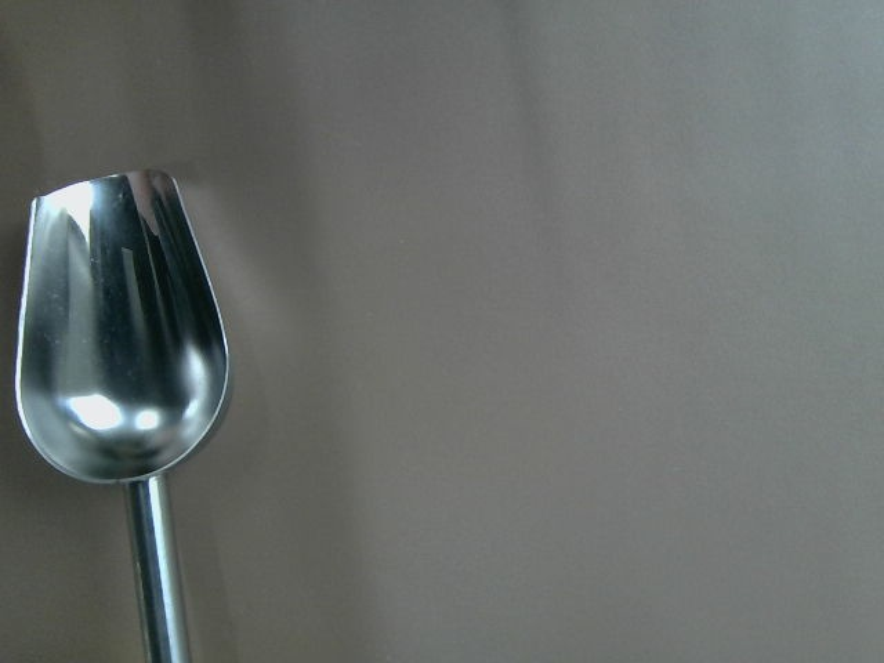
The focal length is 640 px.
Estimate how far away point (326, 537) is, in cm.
33.3
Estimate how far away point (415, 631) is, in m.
0.337
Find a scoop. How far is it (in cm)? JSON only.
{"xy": [120, 365], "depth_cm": 30.3}
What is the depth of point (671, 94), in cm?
31.9
